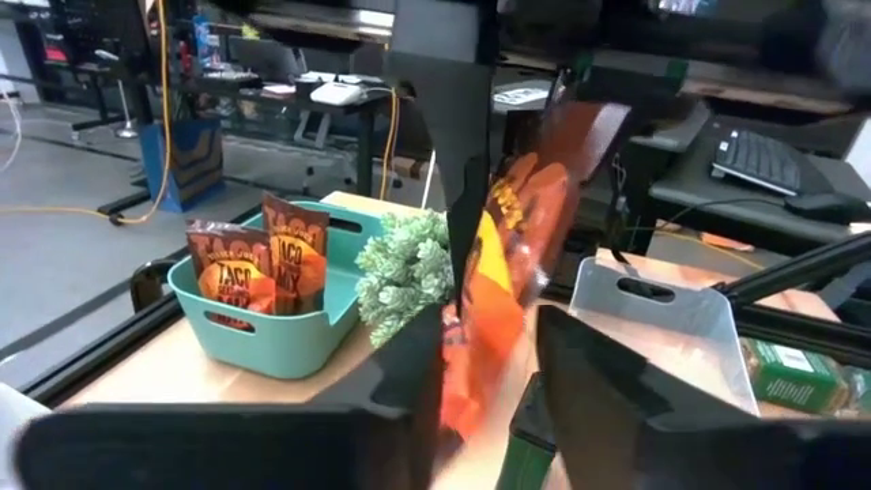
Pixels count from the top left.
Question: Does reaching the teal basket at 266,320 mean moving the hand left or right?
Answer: left

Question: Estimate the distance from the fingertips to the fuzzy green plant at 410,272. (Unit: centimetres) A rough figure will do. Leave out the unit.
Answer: 25

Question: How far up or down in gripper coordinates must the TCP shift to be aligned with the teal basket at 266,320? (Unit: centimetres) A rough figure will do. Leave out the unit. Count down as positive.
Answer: 11

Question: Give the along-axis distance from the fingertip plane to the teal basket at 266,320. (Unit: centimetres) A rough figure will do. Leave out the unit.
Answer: 20

